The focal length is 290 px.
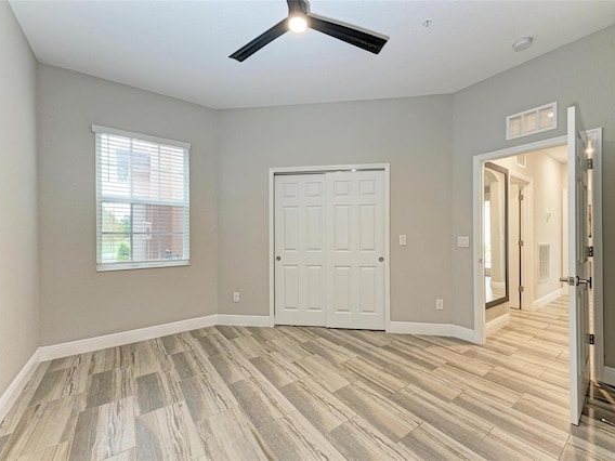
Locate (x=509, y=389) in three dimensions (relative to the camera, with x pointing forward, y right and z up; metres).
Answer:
(2.21, 1.61, -1.26)

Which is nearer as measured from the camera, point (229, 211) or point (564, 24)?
point (564, 24)

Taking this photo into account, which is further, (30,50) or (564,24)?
(30,50)

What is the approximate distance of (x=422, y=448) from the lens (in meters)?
1.62

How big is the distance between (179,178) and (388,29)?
281 centimetres

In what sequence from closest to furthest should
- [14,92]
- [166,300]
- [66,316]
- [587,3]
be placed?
[587,3], [14,92], [66,316], [166,300]

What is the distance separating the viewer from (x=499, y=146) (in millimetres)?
2896

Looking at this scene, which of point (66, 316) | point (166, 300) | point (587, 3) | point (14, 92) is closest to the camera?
point (587, 3)

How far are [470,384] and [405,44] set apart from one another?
9.59ft

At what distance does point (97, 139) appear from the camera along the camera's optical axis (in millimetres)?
3171

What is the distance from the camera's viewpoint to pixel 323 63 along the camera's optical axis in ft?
9.24

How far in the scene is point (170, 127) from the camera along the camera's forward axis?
363 centimetres

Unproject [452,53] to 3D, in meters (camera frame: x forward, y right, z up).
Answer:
(2.58, 1.33, 1.62)

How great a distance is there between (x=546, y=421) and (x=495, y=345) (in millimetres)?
1320

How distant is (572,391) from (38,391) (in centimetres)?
387

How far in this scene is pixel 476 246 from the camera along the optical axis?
3.11 m

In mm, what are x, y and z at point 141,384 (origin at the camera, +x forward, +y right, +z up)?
(2437, -1351, -1262)

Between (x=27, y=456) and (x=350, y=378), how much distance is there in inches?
81.7

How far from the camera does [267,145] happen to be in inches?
152

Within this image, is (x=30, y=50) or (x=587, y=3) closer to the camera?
(x=587, y=3)

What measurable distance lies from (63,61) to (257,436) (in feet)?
12.1

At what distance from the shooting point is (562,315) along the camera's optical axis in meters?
4.08

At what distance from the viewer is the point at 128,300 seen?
3350 millimetres
